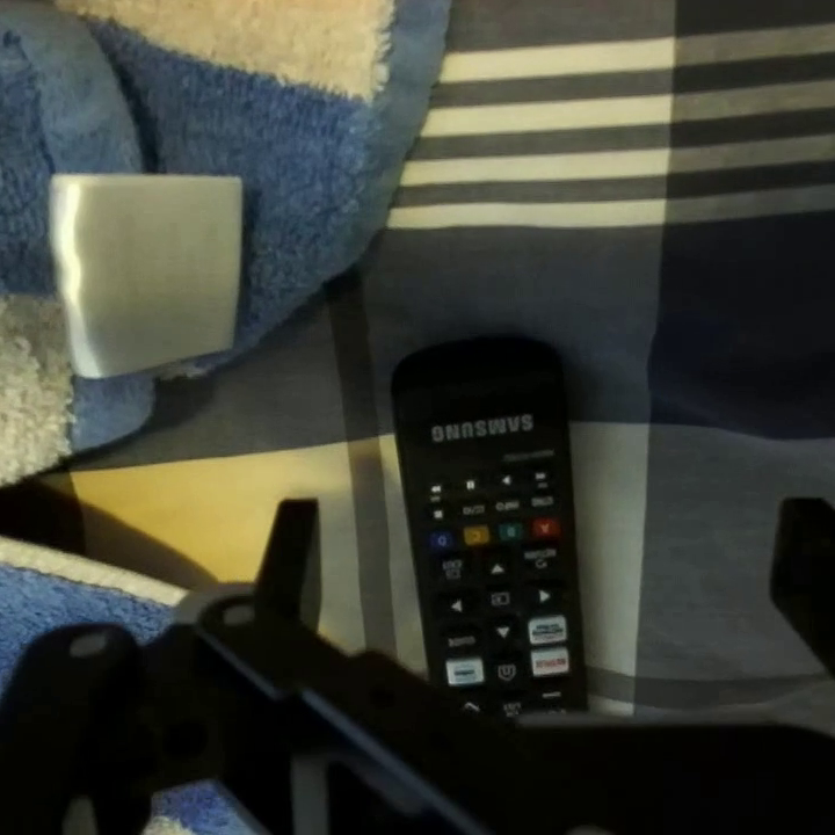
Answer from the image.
Which way, right or left, should the view swing so the shot moves off the white tag @ (x=149, y=274) and onto the remote @ (x=498, y=512)?
(A) right (B) left
Answer:
(A) right
Suppose the frame were flipped horizontally; would the white tag @ (x=149, y=274) then be rightward of the remote @ (x=498, y=512)?
(A) yes (B) no
Answer:
(A) yes
